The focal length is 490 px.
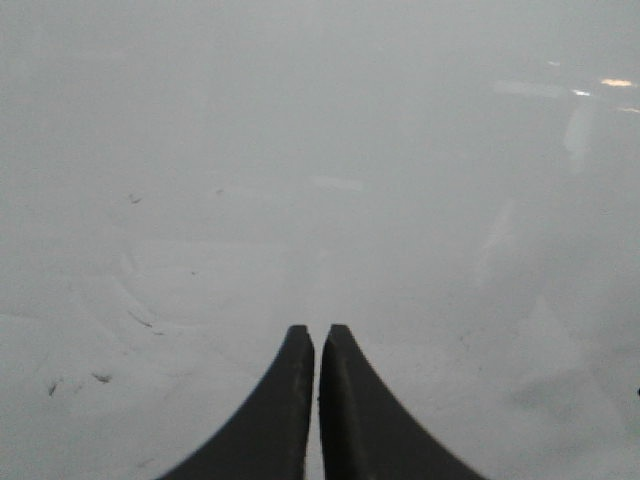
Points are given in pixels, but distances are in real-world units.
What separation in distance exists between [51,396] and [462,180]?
196mm

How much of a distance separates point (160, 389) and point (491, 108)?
19.3cm

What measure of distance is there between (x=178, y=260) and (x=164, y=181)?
0.104 ft

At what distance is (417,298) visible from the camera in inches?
9.66

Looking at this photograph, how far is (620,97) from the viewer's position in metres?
0.268

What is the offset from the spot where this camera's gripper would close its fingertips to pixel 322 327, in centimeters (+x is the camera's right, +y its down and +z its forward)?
(0.1, 1.6, 11.0)

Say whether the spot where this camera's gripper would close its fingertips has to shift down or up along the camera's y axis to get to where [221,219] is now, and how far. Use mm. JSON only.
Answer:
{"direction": "up", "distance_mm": 33}

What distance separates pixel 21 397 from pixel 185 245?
0.080 meters

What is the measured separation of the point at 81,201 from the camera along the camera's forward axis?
17.3 cm

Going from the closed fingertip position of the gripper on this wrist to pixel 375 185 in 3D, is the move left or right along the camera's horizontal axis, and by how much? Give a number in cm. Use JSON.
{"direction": "right", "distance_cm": 2.5}

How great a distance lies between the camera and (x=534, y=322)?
0.287 m

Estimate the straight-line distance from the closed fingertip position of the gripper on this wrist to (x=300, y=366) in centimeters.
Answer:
2.6

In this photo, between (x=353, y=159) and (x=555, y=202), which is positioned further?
(x=555, y=202)

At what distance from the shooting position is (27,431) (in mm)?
187

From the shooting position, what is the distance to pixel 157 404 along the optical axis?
20.5 centimetres

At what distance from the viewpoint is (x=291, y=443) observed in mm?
68

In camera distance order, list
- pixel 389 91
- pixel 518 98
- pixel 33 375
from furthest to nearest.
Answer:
pixel 518 98 → pixel 389 91 → pixel 33 375

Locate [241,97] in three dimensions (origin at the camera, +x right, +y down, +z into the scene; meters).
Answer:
(-0.030, -0.046, 0.186)

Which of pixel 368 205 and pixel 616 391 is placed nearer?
pixel 368 205

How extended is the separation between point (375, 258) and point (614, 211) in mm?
160

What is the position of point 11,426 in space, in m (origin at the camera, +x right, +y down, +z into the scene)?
(-0.114, 0.076, 0.184)

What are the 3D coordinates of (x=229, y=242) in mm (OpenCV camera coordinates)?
(-37, 9, 198)

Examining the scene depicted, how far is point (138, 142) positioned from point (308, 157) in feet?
0.214

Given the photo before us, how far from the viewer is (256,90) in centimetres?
18.7

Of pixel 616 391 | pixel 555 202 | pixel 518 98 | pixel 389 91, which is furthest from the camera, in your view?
pixel 616 391

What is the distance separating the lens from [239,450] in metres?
0.066
